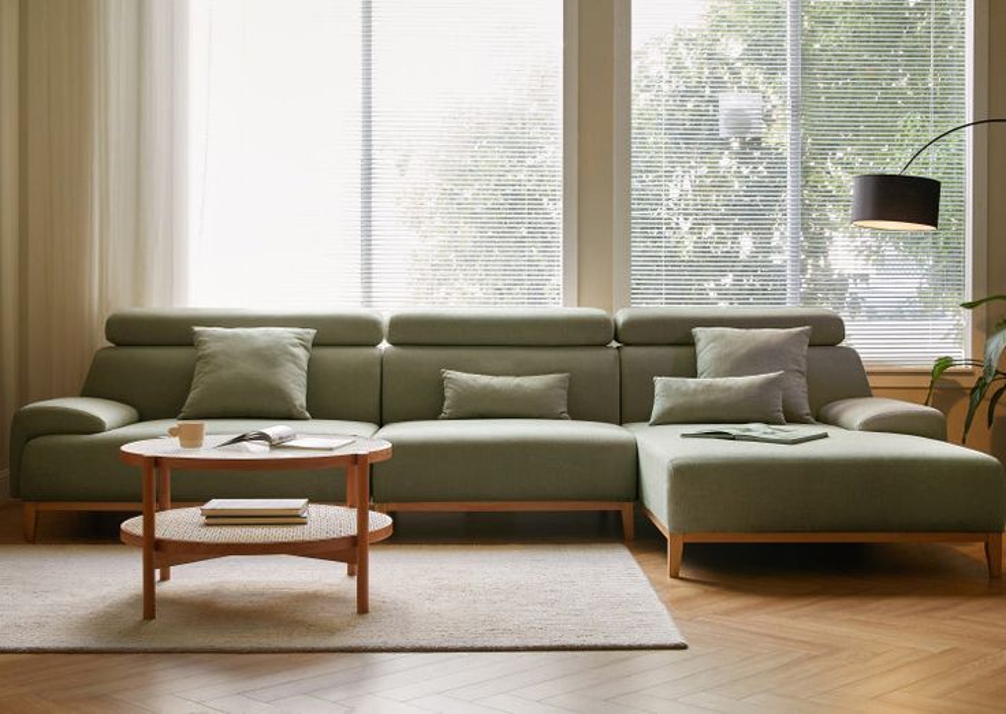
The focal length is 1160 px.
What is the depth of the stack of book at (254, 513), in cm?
353.1
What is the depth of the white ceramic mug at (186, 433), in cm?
345.5
